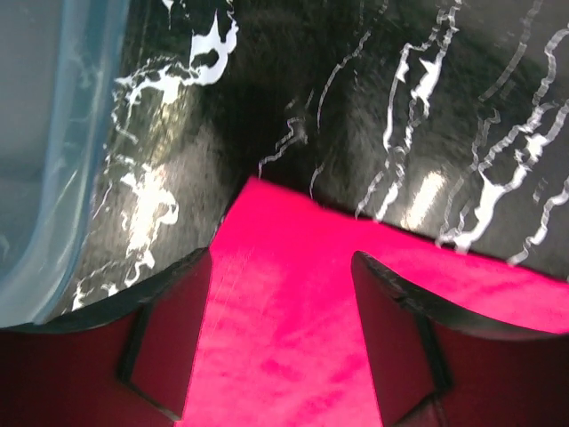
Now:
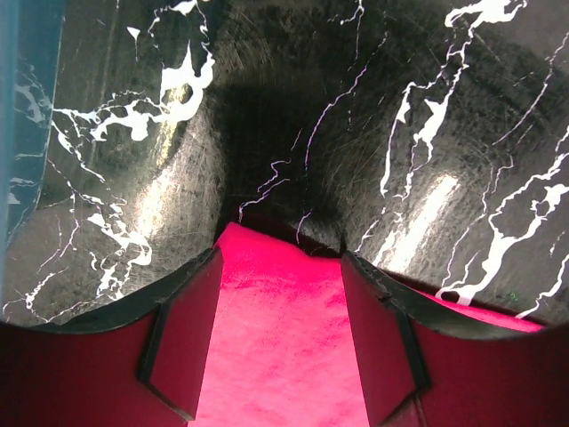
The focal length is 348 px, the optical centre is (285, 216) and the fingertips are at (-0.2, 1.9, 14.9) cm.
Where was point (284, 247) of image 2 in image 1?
[298, 200]
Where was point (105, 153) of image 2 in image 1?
[139, 115]
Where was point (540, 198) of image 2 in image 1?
[522, 148]
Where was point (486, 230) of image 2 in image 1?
[478, 181]
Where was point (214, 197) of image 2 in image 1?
[236, 154]
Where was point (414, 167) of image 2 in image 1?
[414, 123]
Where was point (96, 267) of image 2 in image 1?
[126, 227]
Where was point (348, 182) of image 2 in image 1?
[355, 138]
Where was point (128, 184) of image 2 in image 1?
[159, 145]
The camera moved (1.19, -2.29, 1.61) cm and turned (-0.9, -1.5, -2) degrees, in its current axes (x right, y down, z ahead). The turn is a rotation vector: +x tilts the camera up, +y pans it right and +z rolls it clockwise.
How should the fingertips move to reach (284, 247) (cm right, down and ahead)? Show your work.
Same point in image 1: (298, 200)
Lens distortion: small
Without the rotation = (298, 200) rotated by (0.9, 1.5, 2) degrees = (308, 195)
Parallax in y = 195 - 247 = -52 px
Pixels from centre = 195 - 216 = -21 px
Depth = (focal length * move down - pixels from centre * move ahead) / parallax = (348 * (-2.29) - (-21) * 1.61) / (-52) = (-796.92 - (-33.81)) / (-52) = -763.11 / (-52) = 14.7 cm
Right of the camera = (x - centre x) * depth / focal length = (284 - 285) * 14.7 / 348 = 0.0 cm
Down from the camera = (y - centre y) * depth / focal length = (247 - 216) * 14.7 / 348 = 1.3 cm
Offset = (right, down, depth) - fingertips = (0.0, 1.3, 14.7) - (-0.2, 1.9, 14.9) = (0.2, -0.6, -0.2) cm
Would closing now pinch that exact spot? yes
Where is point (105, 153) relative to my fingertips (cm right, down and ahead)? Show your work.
Same point in image 1: (139, 115)
Lens distortion: small
Without the rotation = (139, 115) rotated by (0.9, 1.5, 2) degrees = (153, 105)
Parallax in x = 153 - 105 = 48 px
Pixels from centre = 153 - 285 = -132 px
Depth = (focal length * move right - pixels from centre * move ahead) / parallax = (348 * 1.19 - (-132) * 1.61) / 48 = (414.12 - (-212.52)) / 48 = 626.64 / 48 = 13.1 cm
Right of the camera = (x - centre x) * depth / focal length = (105 - 285) * 13.1 / 348 = -6.8 cm
Down from the camera = (y - centre y) * depth / focal length = (153 - 216) * 13.1 / 348 = -2.4 cm
Offset = (right, down, depth) - fingertips = (-6.8, -2.4, 13.1) - (-0.2, 1.9, 14.9) = (-6.6, -4.3, -1.8) cm
Would closing now pinch that exact spot? no
